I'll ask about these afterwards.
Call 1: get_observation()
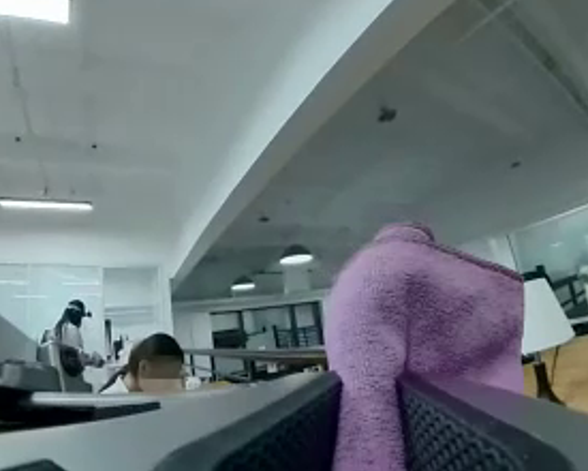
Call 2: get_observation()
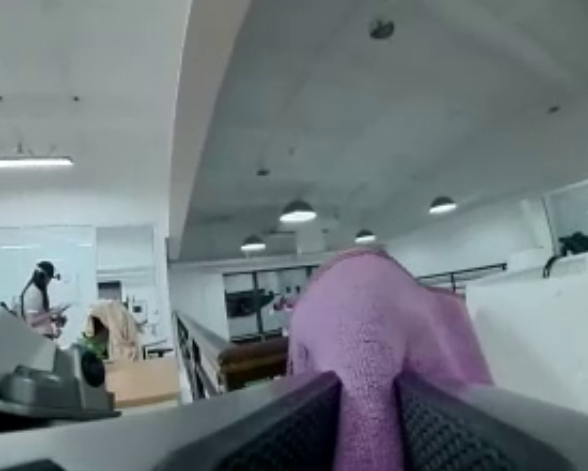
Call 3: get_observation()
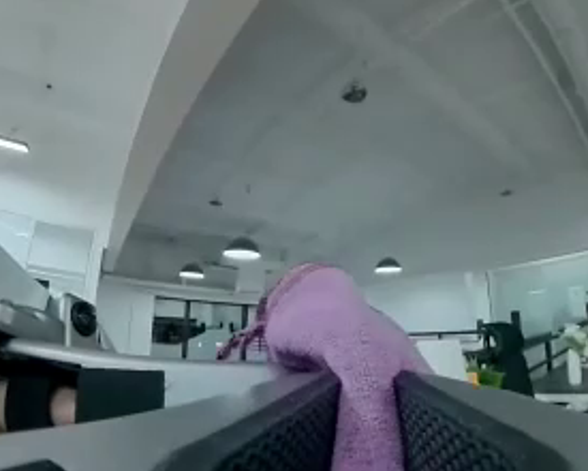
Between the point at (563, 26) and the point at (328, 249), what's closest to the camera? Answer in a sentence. It's the point at (563, 26).
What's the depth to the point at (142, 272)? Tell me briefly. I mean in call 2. Roughly 18.1ft.
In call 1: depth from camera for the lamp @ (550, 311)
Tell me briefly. Looks like 2.1ft.
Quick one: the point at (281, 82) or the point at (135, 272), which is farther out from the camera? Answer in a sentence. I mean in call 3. The farther one is the point at (135, 272).
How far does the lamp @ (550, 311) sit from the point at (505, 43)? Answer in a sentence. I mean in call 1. They're about 11.6ft apart.
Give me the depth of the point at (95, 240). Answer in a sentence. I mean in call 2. The depth is 16.0ft.
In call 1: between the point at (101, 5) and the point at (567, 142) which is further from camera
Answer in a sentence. That's the point at (567, 142).
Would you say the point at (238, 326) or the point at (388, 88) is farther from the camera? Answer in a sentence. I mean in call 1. The point at (238, 326) is more distant.
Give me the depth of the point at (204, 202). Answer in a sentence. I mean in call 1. I'd say 12.0ft.
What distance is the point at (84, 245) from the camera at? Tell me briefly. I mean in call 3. 16.5ft from the camera.
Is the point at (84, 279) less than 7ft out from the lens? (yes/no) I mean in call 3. No
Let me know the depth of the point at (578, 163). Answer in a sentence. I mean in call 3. I'd say 13.3ft.
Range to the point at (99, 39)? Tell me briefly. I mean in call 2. Roughly 9.7ft from the viewpoint.
